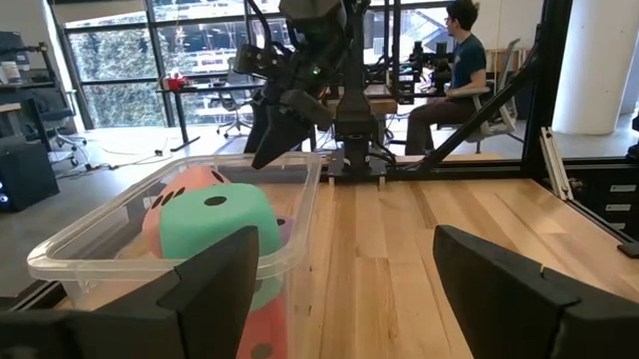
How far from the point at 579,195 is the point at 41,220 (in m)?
3.393

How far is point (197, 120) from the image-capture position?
14.337 feet

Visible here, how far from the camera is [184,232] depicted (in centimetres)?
22.5

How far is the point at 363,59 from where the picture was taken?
65.3 centimetres

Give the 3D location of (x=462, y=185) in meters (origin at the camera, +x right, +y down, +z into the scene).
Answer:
(0.291, 0.013, 0.693)

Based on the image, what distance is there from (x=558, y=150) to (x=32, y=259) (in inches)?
31.16

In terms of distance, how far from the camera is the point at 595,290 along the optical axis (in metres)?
0.064

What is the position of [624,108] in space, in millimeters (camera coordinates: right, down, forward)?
(3314, -767, 3664)

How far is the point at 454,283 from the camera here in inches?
3.66

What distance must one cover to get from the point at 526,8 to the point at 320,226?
4145mm

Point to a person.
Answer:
(463, 54)

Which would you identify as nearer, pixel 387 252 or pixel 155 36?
pixel 387 252

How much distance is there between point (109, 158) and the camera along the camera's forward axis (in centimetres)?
403.4

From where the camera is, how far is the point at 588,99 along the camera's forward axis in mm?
3553

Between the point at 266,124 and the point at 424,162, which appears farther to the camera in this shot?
the point at 424,162

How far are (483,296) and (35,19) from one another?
18.368 feet

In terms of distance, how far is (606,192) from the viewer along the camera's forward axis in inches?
27.28
